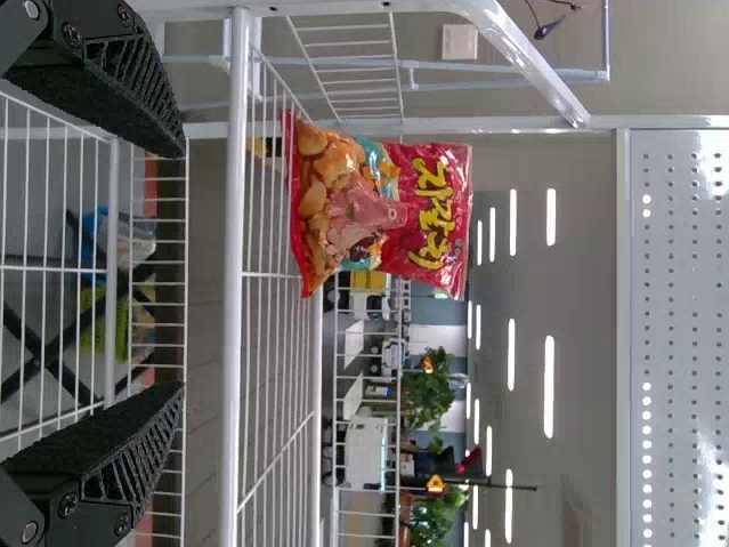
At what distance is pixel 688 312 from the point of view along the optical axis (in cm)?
49.5

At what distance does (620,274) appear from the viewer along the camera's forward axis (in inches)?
19.78

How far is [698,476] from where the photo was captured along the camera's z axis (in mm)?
491

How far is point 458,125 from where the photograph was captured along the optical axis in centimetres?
51.7

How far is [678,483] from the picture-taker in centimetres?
49.3

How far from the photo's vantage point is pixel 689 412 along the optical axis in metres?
0.49
